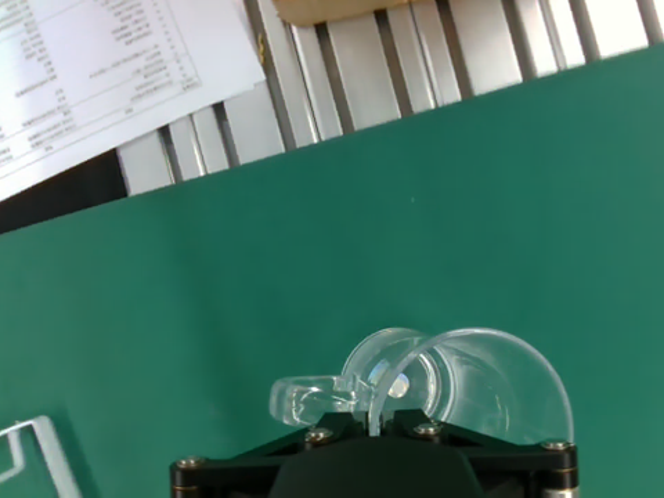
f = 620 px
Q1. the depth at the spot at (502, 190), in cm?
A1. 38.9 centimetres

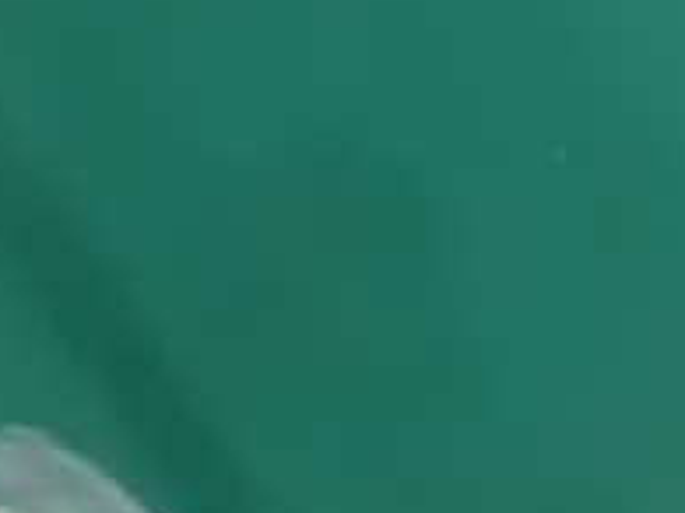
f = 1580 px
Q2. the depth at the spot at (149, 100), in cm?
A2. 46.5 centimetres

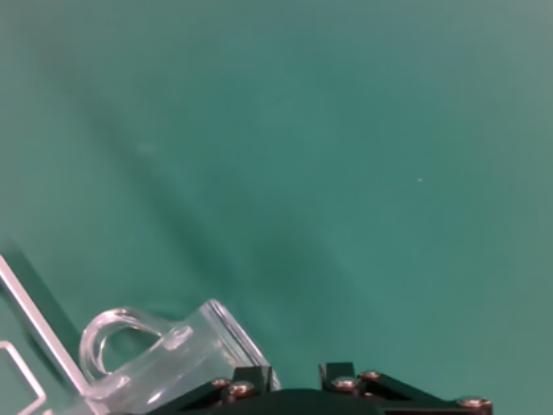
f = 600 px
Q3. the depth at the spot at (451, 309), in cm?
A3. 41.0 centimetres

